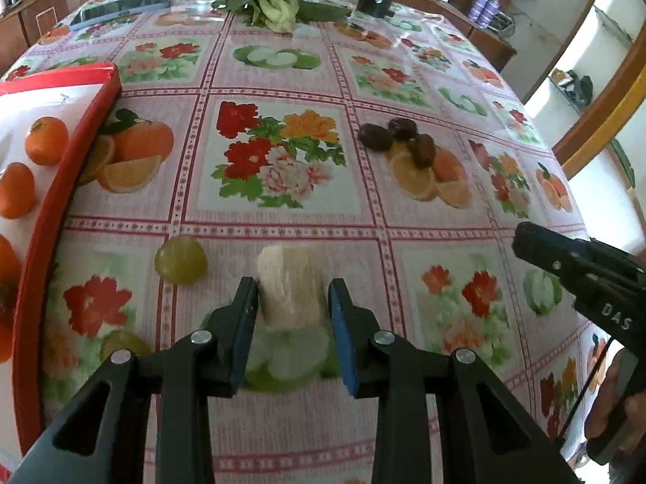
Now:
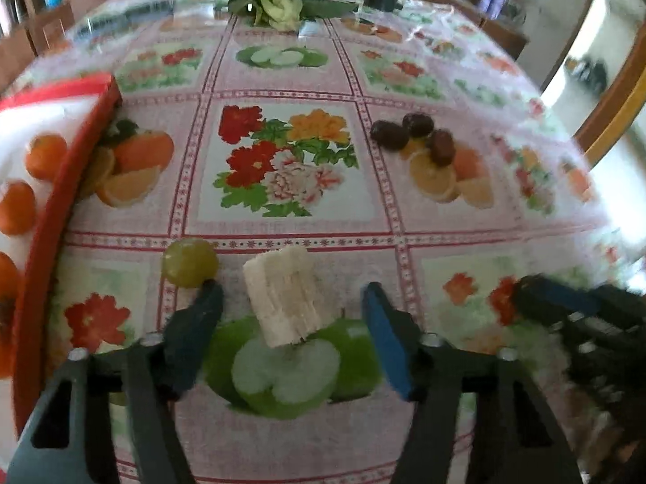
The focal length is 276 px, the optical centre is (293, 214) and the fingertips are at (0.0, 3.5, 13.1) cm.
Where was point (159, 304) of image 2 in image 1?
[159, 285]
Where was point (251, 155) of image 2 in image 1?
[247, 149]
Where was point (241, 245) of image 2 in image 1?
[238, 232]
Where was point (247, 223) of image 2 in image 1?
[244, 212]
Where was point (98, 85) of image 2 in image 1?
[101, 73]
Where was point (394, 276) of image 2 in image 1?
[377, 265]
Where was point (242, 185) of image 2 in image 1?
[239, 177]
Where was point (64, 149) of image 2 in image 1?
[65, 135]
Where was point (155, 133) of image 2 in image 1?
[155, 124]
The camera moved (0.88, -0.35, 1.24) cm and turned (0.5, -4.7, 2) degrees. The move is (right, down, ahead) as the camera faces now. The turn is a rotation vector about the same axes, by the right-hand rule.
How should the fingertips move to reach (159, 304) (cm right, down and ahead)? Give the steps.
Match in image 1: (159, 285)
Lens distortion: too large to triangulate
Depth ≈ 11.4 cm
Right of the camera ≈ -6.3 cm
Down from the camera ≈ 4.2 cm
From the fingertips = (right, down, depth) − fingertips = (-6.3, 4.2, 11.4) − (0.0, 3.5, 13.1) = (-6.3, 0.7, -1.7) cm
Between the fingers? no
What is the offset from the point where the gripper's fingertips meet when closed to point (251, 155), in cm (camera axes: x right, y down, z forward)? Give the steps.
Match in image 1: (247, 149)
Lens distortion: small
Without the rotation = (247, 149) rotated by (-0.5, 4.7, -2) degrees = (268, 153)
Disparity in x = 268 − 251 = 17 px
Pixels from centre = 268 − 293 = -25 px
Depth = (focal length × move right − pixels from centre × move ahead) ÷ disparity = (276 × 0.88 − (-25) × 1.24) ÷ 17 = (242.88 − (-31)) ÷ 17 = 273.88 ÷ 17 = 16.1 cm
Right of the camera = (x − centre x) × depth ÷ focal length = (251 − 293) × 16.1 ÷ 276 = -2.5 cm
Down from the camera = (y − centre y) × depth ÷ focal length = (155 − 214) × 16.1 ÷ 276 = -3.4 cm
From the fingertips = (right, down, depth) − fingertips = (-2.5, -3.4, 16.1) − (0.0, 3.5, 13.1) = (-2.5, -6.9, 3.0) cm
Between the fingers? no
